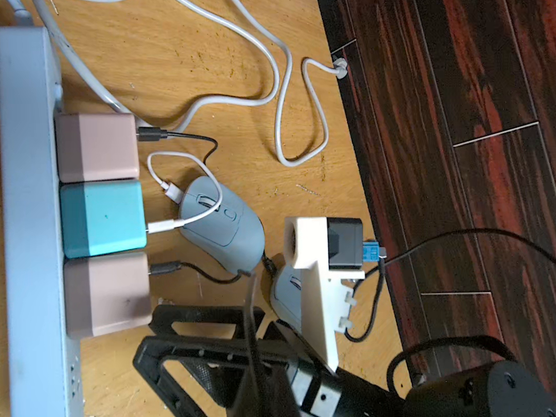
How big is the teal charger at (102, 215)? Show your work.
Actual span: about 3.9 cm
Edges: (100, 182), (105, 254)
Apparent span = sqrt((105 - 100)^2 + (254 - 182)^2) = 72 px
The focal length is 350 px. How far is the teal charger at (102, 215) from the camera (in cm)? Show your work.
Distance = focal length * actual span / apparent span = 350 * 3.9 / 72 = 19.0 cm
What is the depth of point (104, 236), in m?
0.198
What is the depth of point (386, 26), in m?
0.596
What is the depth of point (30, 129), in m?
0.193
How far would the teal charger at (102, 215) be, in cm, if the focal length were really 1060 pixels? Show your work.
Distance = focal length * actual span / apparent span = 1060 * 3.9 / 72 = 57.4 cm
